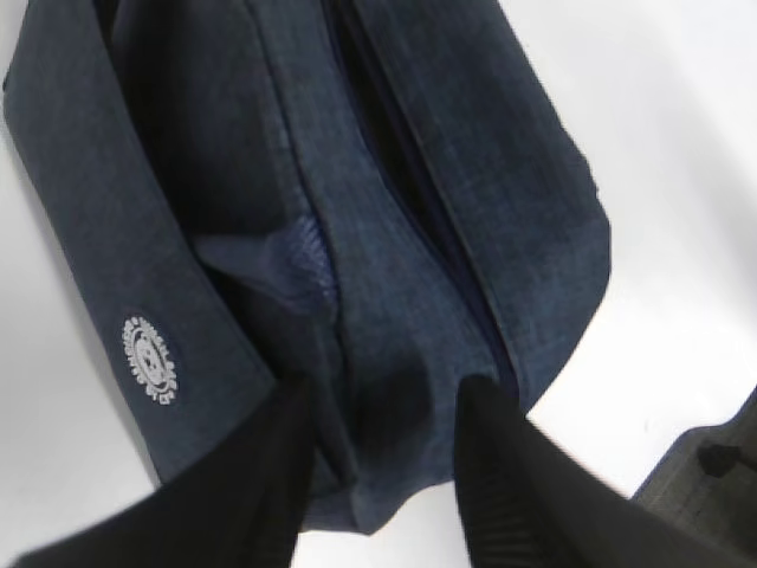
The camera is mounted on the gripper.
Input: how far do I still have to push forward to be even with the bag at (x=332, y=259)
Output: 0.015 m
Input: Which direction, left or right, aligns the end effector with the bag at (x=332, y=259)?
Output: Left
